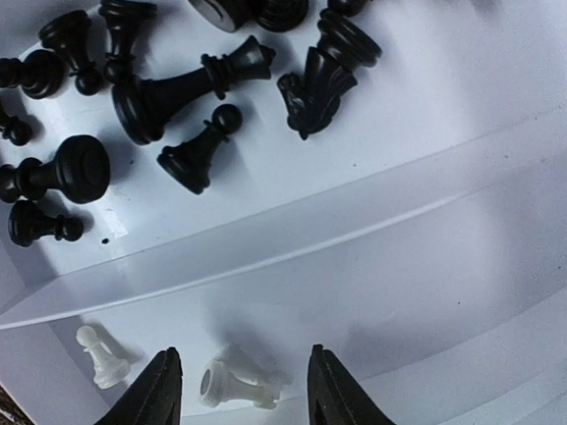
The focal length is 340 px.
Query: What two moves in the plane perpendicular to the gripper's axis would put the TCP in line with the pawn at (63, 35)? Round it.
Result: The sideways and vertical offset from the gripper's axis to the pawn at (63, 35) is 5 centimetres left and 9 centimetres up.
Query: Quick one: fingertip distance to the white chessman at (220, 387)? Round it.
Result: From the fingertips, the distance to the white chessman at (220, 387) comes to 2 centimetres.
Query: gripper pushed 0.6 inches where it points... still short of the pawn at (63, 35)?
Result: Yes
